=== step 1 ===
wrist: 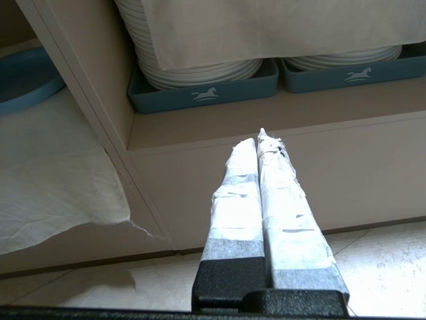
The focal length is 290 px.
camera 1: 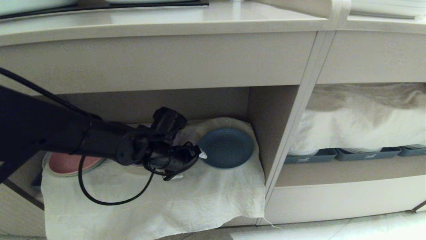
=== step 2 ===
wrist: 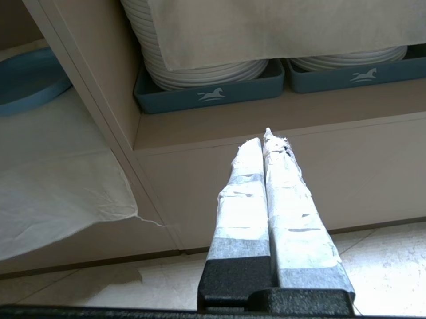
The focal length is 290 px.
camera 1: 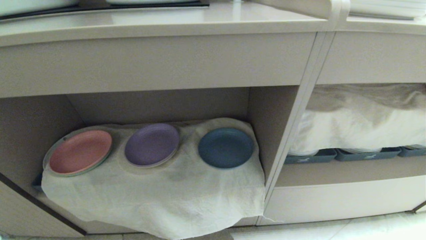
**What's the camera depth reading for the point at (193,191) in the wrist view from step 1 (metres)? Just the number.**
0.500

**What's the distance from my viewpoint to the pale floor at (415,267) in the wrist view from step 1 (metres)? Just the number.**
0.576

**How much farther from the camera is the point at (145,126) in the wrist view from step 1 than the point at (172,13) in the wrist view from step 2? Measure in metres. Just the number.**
0.083

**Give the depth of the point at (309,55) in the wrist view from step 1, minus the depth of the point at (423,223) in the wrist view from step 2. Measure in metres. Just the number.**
-0.189

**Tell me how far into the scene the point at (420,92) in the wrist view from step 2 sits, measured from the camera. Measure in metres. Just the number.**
0.408

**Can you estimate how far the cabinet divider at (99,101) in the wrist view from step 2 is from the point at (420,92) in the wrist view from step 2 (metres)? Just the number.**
0.461

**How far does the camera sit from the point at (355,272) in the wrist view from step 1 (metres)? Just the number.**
0.596

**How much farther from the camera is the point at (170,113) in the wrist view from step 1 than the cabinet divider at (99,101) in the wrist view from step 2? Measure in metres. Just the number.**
0.091

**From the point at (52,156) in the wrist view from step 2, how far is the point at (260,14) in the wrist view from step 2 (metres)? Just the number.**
0.355

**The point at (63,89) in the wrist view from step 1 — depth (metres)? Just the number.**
0.443

